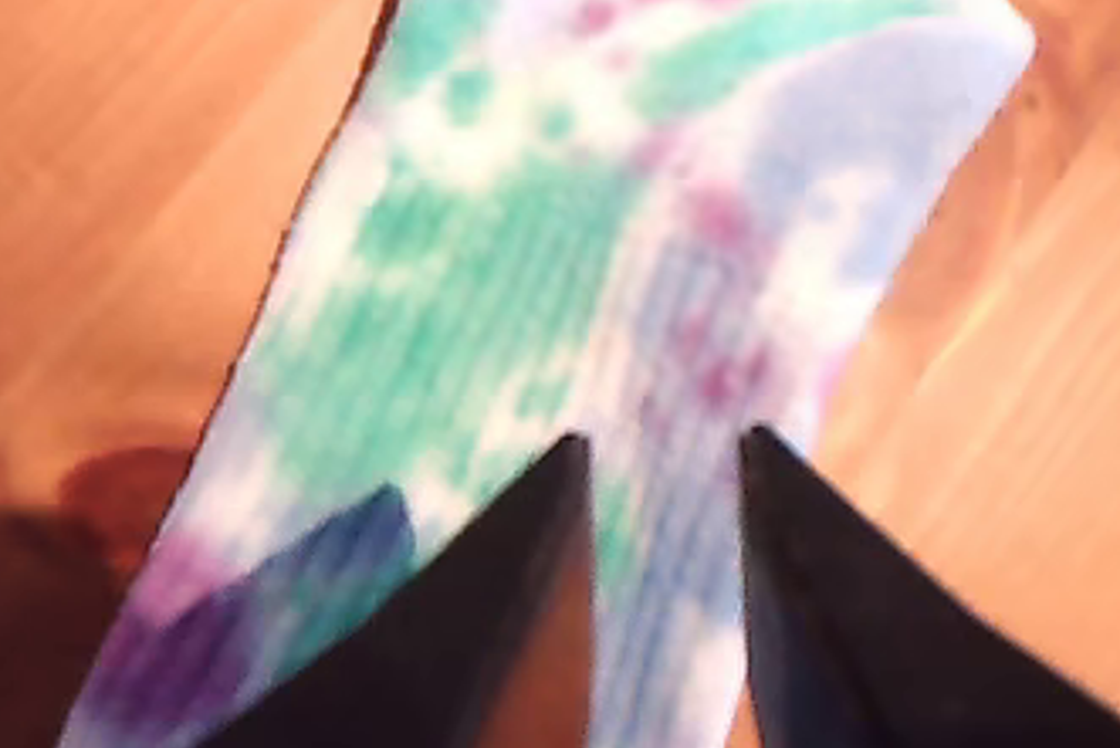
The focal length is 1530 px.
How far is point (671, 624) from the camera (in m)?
0.176
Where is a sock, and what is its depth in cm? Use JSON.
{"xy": [705, 42], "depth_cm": 19.9}
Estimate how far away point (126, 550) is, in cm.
18.8
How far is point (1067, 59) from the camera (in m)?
0.220
